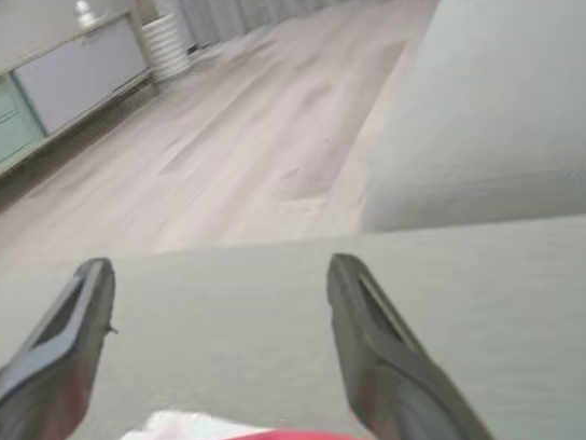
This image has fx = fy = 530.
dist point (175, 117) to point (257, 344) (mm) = 2291
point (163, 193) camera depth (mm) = 1641
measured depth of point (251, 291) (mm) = 346
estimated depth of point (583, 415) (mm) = 203
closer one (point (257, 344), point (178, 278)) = point (257, 344)
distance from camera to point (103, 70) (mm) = 2631
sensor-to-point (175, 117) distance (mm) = 2450
